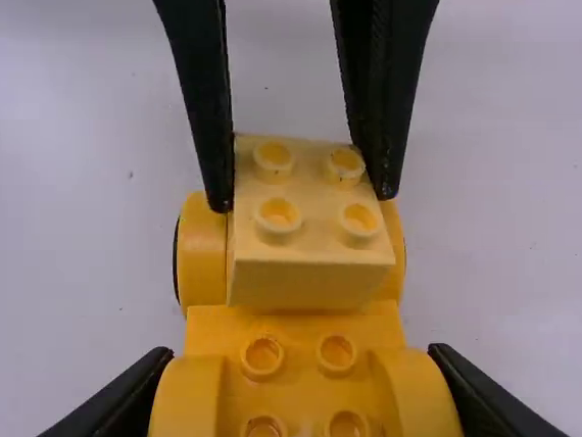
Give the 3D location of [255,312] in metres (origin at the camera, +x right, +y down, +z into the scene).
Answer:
(-0.008, 0.022, 0.093)

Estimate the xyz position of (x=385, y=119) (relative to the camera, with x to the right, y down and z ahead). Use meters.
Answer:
(0.019, -0.020, 0.082)

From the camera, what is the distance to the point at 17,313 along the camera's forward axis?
0.369 feet

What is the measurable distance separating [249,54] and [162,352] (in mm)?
166

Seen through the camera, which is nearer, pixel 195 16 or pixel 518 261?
pixel 195 16

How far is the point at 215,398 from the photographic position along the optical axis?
0.233 feet

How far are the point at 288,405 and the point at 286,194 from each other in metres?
0.04

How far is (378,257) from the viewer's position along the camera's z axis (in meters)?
0.08

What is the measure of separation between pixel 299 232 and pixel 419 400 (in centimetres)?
3.8

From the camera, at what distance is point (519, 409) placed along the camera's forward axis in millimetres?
61

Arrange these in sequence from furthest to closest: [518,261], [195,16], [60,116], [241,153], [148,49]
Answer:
[148,49], [60,116], [518,261], [241,153], [195,16]

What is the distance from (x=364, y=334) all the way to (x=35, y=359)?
0.09m

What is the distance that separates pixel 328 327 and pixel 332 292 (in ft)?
0.04

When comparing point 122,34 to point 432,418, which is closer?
point 432,418

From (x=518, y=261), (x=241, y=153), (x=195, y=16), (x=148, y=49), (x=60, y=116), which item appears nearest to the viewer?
(x=195, y=16)

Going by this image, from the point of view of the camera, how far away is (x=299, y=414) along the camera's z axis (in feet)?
0.26

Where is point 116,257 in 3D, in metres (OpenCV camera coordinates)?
(-0.054, 0.012, 0.126)

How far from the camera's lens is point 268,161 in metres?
0.09

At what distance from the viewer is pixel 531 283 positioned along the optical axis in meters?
0.12

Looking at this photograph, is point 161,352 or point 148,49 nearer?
point 161,352

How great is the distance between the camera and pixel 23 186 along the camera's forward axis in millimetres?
143

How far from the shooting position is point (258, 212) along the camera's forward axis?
77 millimetres

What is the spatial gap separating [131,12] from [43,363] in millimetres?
204
